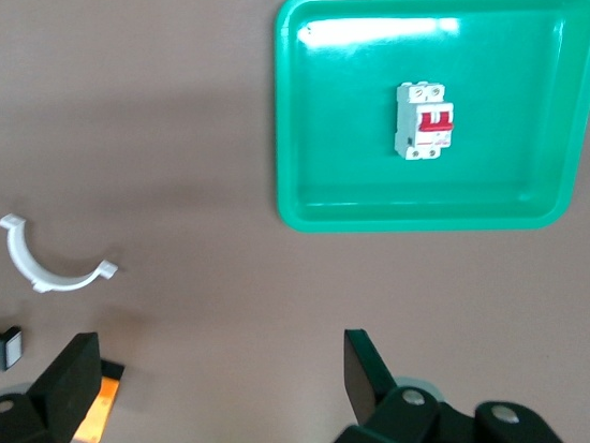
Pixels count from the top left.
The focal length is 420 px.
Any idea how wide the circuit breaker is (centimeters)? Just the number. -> 6.1
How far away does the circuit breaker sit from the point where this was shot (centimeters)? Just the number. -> 40.7
